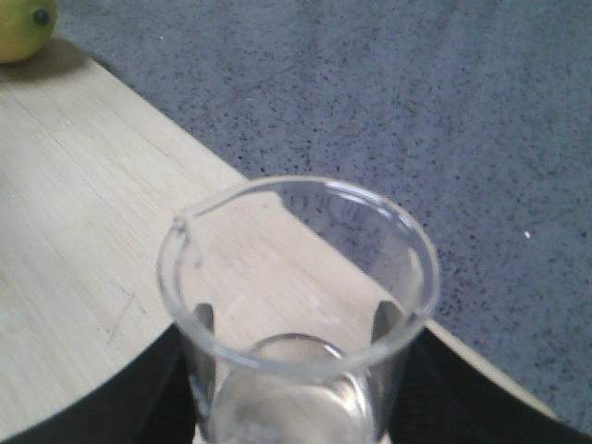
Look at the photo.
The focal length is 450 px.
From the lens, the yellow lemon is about 0.234 m away.
